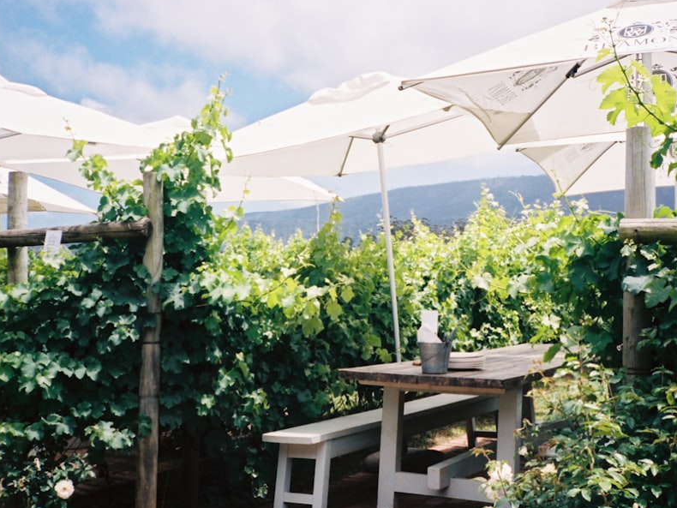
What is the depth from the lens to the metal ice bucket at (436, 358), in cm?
382.2
